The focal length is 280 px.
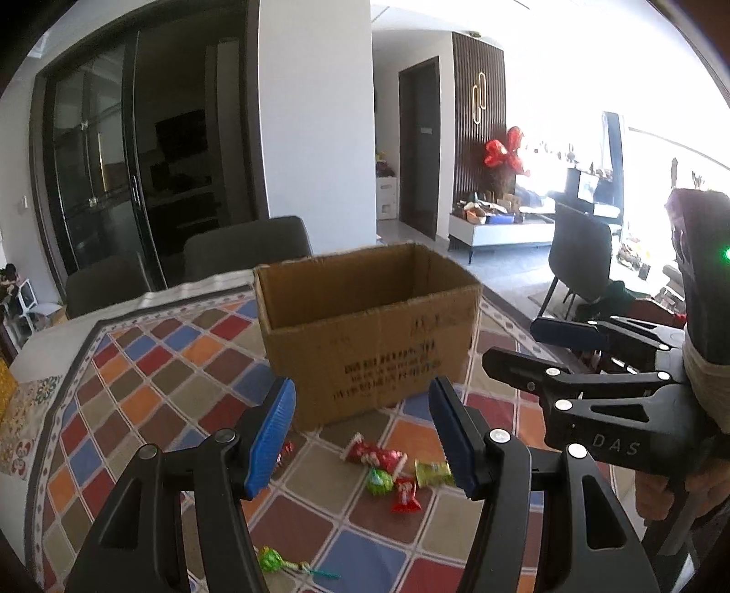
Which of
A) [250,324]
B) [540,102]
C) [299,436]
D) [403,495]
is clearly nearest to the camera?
[403,495]

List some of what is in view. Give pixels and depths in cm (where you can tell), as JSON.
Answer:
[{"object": "colourful checked tablecloth", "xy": [150, 379], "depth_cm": 36.8}, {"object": "yellow-green packet", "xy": [432, 472], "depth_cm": 24.6}, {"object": "red-and-white packet", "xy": [375, 457], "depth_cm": 26.0}, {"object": "green lollipop", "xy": [273, 560]}, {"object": "green candy", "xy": [380, 481], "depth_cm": 23.2}, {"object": "open cardboard box", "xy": [369, 338], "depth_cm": 26.0}]

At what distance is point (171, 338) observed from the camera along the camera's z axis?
0.46m

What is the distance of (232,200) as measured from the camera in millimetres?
1422

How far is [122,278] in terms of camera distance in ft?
2.15

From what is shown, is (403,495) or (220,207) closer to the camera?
(403,495)

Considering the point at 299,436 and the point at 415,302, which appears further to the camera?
the point at 299,436

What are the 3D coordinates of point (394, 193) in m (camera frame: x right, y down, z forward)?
(0.439, -1.572, 3.520)

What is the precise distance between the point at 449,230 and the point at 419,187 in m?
0.96

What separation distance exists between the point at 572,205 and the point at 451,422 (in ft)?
13.27

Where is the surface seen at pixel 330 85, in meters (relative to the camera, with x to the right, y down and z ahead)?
(-0.161, -1.148, 1.084)

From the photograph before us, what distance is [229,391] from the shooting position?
36.0 cm

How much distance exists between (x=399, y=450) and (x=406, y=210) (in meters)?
3.68

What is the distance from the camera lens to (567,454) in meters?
0.06

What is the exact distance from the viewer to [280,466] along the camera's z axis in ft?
0.88

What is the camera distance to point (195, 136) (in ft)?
7.83

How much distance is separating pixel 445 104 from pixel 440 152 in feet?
1.74

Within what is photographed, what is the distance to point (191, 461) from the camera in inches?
2.61
